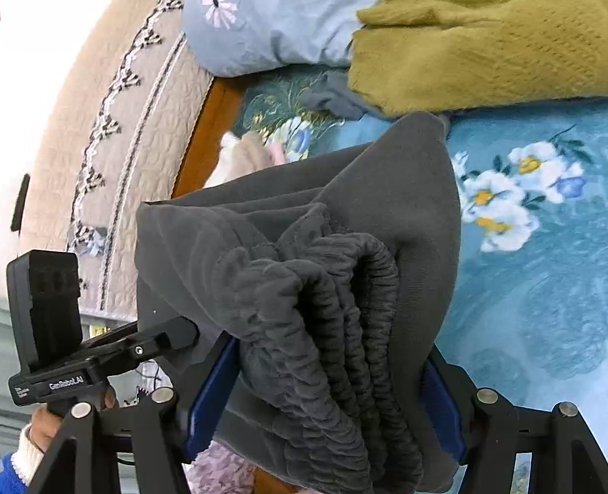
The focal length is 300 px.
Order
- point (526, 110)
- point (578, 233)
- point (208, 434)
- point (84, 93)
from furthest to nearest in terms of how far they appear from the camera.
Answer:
point (84, 93) → point (526, 110) → point (578, 233) → point (208, 434)

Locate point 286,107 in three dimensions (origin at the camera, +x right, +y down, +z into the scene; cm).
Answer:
(-5.0, -37.6, 75.3)

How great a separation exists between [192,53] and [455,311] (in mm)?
1062

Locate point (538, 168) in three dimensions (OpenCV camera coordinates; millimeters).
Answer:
(288, -100, 284)

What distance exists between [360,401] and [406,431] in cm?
2.6

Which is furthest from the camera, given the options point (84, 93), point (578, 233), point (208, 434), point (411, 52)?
point (84, 93)

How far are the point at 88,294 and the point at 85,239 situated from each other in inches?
6.75

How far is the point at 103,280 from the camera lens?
2.620 ft

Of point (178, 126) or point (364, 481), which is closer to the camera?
point (364, 481)

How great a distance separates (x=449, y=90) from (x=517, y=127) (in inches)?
4.14

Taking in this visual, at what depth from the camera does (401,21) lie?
409mm

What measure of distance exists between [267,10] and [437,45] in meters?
0.458

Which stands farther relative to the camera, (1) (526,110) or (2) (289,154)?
(2) (289,154)

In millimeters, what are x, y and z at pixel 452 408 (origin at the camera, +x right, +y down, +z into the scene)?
(40, 44, 66)

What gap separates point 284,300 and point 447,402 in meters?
0.055

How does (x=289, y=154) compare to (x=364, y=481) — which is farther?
(x=289, y=154)

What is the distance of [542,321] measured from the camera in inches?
10.01

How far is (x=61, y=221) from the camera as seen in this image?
2.256 ft

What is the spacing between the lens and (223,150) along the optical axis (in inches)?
25.96

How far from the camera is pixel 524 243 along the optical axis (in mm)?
290

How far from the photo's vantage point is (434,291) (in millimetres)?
96

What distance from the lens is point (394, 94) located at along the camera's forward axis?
429 mm

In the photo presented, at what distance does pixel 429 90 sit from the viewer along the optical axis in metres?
0.360
